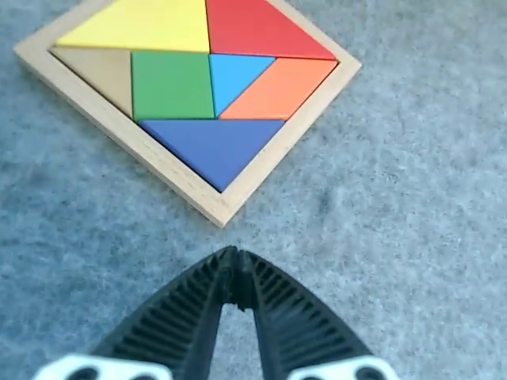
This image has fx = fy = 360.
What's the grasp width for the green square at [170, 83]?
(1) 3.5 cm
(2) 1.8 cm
(1)
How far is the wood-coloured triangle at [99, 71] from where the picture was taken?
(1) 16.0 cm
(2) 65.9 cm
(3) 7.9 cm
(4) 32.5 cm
(1)
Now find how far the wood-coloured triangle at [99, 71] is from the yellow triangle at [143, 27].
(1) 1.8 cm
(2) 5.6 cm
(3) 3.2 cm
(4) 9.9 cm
(3)
